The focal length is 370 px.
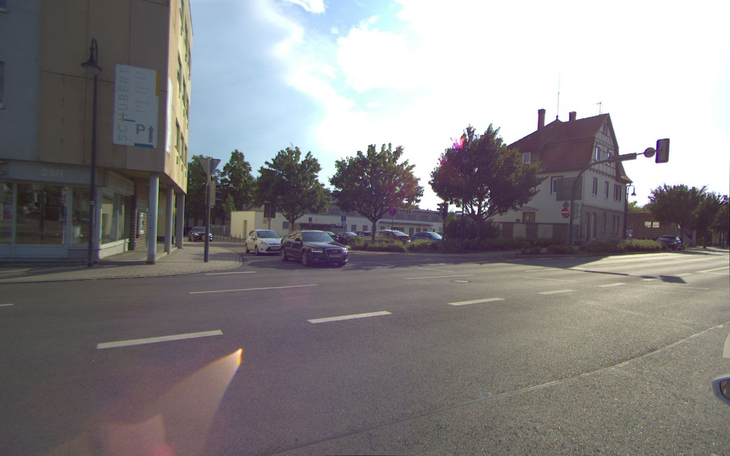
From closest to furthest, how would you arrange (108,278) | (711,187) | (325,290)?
(325,290) → (108,278) → (711,187)

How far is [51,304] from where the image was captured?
6.81 m

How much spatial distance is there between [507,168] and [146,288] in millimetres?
24831

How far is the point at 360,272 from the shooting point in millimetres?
12346

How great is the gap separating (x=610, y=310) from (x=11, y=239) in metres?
16.6

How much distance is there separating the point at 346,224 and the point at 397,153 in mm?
26383

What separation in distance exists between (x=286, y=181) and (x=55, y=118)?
25195mm

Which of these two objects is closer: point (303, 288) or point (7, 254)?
point (303, 288)

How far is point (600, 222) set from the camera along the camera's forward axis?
119 feet

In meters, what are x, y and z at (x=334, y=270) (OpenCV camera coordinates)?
(-1.12, 1.27, 12.46)

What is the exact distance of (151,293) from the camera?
7939mm

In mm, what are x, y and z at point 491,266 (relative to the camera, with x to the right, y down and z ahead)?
(5011, 1405, 15121)

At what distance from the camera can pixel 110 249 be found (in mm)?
14518

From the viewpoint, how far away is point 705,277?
1236 cm

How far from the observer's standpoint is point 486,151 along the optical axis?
2612 centimetres

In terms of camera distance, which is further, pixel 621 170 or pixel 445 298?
pixel 621 170

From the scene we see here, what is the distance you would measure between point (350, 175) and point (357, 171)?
605 mm

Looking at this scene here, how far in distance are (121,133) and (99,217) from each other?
117 inches

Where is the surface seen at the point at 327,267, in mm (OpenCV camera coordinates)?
(-1487, 1296, 13772)

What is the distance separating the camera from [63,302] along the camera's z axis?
6974 mm

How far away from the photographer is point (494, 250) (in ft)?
80.8

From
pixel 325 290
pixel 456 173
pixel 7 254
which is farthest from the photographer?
pixel 456 173

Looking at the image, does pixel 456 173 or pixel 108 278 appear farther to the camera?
pixel 456 173
